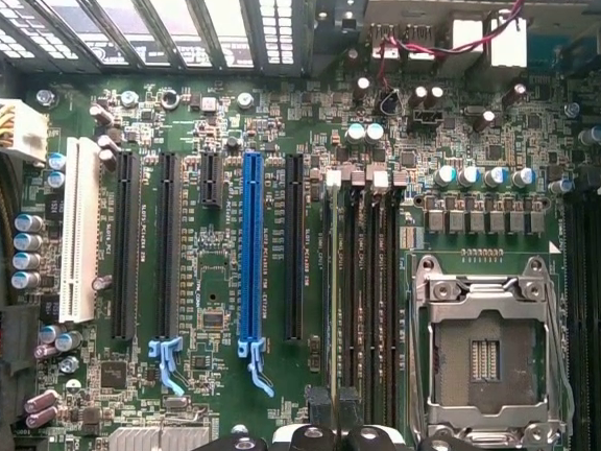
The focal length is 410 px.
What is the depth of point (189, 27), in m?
0.17
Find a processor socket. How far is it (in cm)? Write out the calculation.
Position in the image: (485, 352)
Edges: (425, 364), (553, 354)
Apparent size = √((553 - 425)² + (364 - 354)²) = 128 px
Physical size ≈ 6.6 cm
Depth = focal length × physical size / apparent size = 410 × 6.6 / 128 = 21.1 cm
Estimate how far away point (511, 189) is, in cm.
21.1
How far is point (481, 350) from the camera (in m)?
0.20
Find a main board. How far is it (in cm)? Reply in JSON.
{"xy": [216, 267], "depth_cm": 20.4}
